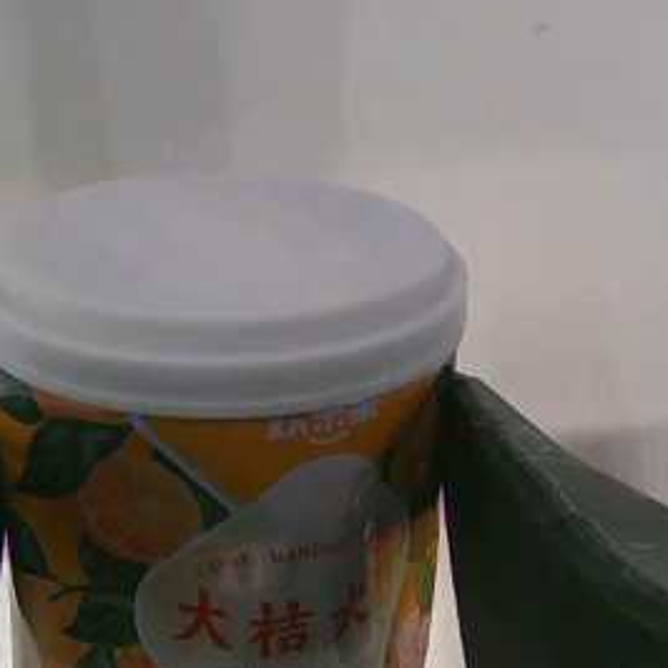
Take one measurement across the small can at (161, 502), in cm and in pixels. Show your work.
True size ≈ 5.6 cm
Endpoints: (8, 502), (435, 502)
Size in the image = 435 - 8 = 427 px
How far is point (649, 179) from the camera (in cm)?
22.0
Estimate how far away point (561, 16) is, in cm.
21.2
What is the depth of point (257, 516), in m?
0.113
